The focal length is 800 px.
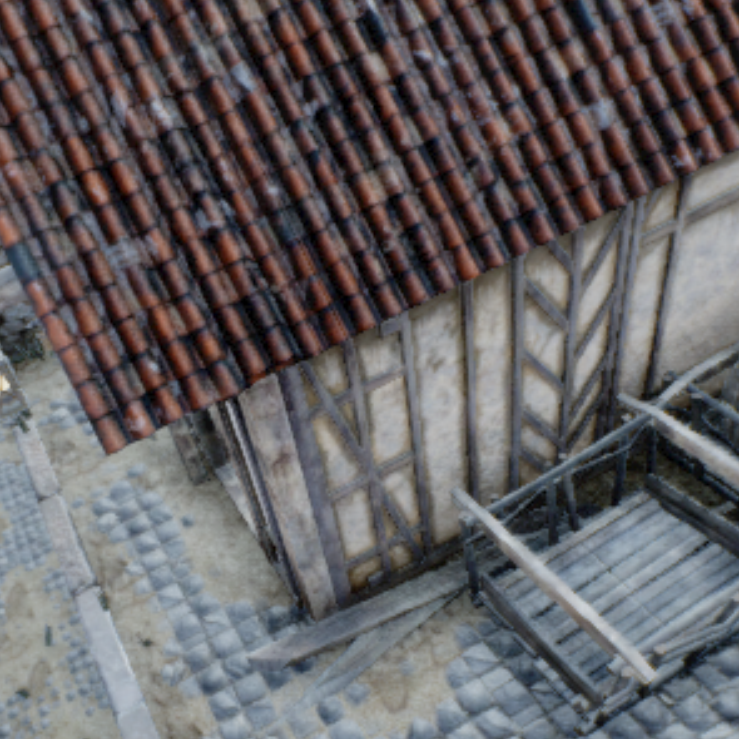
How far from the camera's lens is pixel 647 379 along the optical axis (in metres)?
7.25

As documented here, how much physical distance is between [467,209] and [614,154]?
1098mm

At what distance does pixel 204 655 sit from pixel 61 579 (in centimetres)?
182

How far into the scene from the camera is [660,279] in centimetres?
658

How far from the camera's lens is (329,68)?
519cm

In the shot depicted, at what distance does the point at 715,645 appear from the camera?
6.24 m

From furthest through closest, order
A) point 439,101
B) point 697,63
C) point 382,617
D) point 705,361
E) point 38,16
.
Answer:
point 705,361 > point 382,617 > point 697,63 > point 439,101 > point 38,16

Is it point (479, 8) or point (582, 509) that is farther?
point (582, 509)

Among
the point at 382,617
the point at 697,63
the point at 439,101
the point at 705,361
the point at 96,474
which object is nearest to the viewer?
the point at 439,101

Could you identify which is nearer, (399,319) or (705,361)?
(399,319)

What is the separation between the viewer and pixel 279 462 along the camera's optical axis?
5.43 m

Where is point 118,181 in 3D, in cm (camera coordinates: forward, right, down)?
(469, -149, -110)

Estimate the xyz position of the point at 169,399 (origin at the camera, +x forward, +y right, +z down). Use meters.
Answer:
(4.56, -1.18, 0.18)

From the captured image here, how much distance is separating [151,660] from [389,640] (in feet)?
6.88

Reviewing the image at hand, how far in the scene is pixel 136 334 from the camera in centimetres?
457

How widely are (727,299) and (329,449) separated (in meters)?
3.71

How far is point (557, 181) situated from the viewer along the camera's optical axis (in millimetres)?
5515

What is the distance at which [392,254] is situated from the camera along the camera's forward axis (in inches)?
201

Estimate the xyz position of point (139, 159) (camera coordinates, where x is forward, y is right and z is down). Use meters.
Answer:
(4.77, -1.39, -1.24)

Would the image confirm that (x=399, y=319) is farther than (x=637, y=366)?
No

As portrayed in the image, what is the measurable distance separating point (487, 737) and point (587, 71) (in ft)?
15.3

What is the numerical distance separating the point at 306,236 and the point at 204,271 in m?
0.68

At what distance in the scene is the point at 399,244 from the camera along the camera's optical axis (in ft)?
16.8
